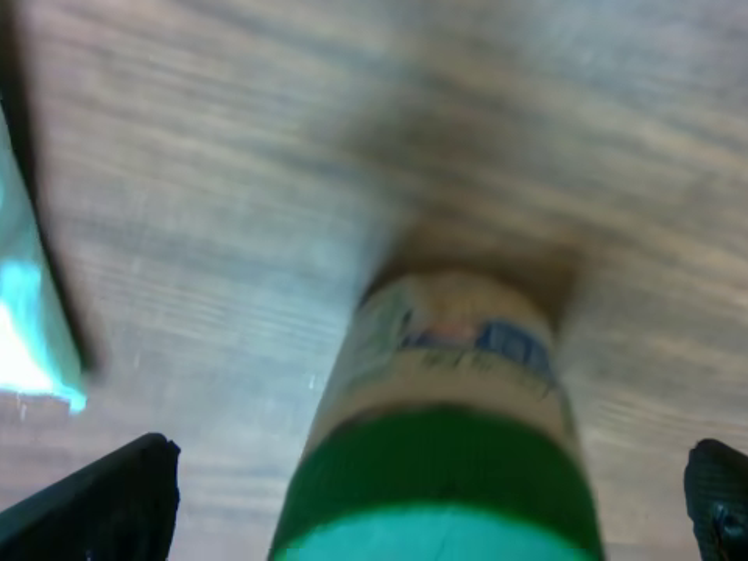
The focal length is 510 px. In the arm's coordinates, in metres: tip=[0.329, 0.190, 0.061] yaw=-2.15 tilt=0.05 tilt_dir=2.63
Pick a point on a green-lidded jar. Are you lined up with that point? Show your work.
Green-lidded jar: at (440, 474)
Spot straight below the gripper: (443, 463)
Offset right in the image ~ 0.000 m
Offset up in the image ~ 0.006 m (measured parallel to the ground, though from here the point appears below the landing spot)
Image right, in the arm's axes = (cos(yaw), sin(yaw)) = (cos(-2.15), sin(-2.15)) = (-0.547, -0.837)
Image up, in the arm's axes = (-sin(yaw), cos(yaw)) = (0.837, -0.547)
Move = offset right * image right + offset up * image up = 0.000 * (-0.547, -0.837) + 0.006 * (0.837, -0.547) = (0.005, -0.003) m
New position = tip + move = (0.329, 0.190) + (0.005, -0.003) = (0.334, 0.187) m
Length of the move = sqrt(0.005**2 + (-0.003)**2) = 0.006 m
Lined up (within 0.02 m)? 0.006 < 0.02, so yes
